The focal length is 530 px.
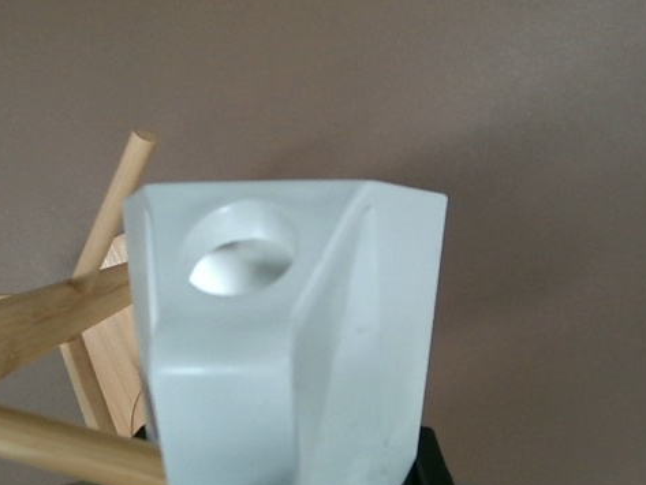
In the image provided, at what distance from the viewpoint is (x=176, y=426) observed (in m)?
0.09

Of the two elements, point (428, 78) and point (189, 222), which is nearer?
point (189, 222)

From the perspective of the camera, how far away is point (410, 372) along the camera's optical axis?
130mm

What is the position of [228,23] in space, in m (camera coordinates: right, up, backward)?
(-0.063, 0.146, -0.359)

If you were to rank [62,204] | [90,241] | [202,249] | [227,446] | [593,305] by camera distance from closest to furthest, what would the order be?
[227,446] → [202,249] → [90,241] → [62,204] → [593,305]

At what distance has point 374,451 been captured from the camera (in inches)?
4.86

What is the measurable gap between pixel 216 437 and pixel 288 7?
33.4cm

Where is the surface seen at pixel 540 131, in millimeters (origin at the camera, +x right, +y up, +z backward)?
(153, 78, -376)

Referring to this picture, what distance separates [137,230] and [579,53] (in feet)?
1.20

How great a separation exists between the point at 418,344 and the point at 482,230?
0.864ft

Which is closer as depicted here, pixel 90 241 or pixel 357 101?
pixel 90 241

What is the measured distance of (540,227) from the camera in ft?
1.25

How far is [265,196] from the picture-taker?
4.48 inches

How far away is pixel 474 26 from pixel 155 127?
0.23 meters

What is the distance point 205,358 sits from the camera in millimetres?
83

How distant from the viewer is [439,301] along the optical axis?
0.38 m

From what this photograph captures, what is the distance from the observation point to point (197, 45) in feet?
1.18

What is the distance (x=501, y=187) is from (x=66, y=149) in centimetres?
30.1

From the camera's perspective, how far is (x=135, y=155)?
19.5cm

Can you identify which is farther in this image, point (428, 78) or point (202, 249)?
point (428, 78)

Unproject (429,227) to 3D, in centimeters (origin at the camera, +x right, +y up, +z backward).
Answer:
(2.6, 0.4, -13.2)

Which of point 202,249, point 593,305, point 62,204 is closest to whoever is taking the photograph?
point 202,249

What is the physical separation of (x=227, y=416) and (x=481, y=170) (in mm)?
327
